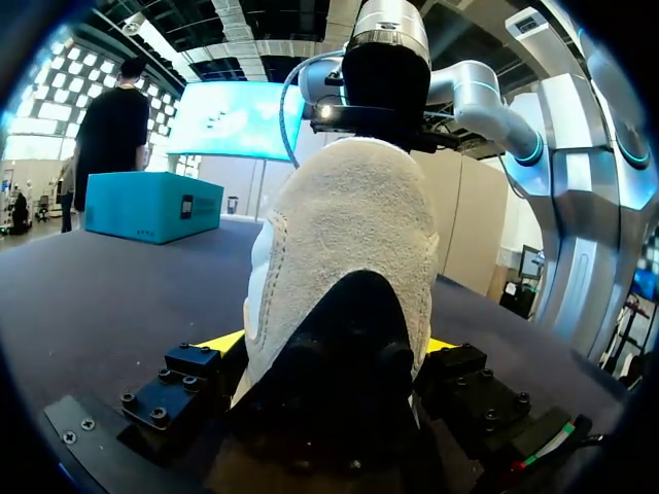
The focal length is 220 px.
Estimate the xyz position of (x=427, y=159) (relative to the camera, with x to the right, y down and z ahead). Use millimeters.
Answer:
(1092, -1015, 2048)

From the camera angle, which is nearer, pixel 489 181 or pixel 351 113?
pixel 351 113

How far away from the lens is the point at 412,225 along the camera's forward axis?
2.93 inches

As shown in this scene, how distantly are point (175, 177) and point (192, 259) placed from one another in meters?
0.19

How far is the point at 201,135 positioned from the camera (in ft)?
4.10

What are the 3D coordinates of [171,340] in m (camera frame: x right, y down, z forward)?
(-0.109, 0.062, 0.114)

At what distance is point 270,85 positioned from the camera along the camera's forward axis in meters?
1.27

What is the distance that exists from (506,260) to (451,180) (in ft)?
4.24

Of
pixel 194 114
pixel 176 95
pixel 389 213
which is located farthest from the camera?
pixel 176 95

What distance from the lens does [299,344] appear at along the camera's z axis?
6.1cm

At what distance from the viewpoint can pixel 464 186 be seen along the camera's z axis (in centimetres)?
209.2

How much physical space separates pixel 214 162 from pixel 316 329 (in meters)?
2.64

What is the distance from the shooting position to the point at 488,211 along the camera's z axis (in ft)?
6.99

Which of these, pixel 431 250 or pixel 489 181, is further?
pixel 489 181

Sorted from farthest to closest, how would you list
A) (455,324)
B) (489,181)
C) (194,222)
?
1. (489,181)
2. (194,222)
3. (455,324)

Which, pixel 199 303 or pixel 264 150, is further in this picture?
pixel 264 150

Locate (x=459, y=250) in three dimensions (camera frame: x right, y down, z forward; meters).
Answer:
(1.563, -0.016, 2.248)

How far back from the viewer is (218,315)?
6.55 inches

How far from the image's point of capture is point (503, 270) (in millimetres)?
2098

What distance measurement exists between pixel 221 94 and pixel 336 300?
73.74 inches

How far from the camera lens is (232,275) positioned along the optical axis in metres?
0.27

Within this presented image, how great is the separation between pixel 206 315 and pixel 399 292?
16.1 cm

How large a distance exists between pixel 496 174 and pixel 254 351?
3103 millimetres
